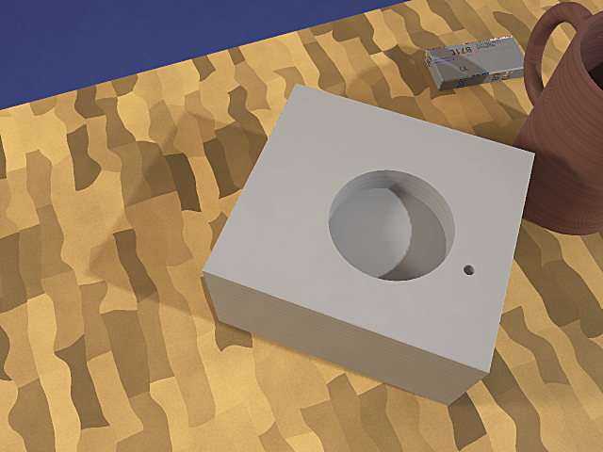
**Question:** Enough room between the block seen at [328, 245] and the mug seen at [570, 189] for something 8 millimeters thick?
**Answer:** yep

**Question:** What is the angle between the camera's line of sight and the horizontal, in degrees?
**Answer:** 61

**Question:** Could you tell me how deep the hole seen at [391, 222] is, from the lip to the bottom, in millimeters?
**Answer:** 15

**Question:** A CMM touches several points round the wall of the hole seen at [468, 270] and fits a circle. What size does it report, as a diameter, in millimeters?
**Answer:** 5

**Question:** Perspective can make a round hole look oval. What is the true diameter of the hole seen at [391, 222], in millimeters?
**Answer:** 54

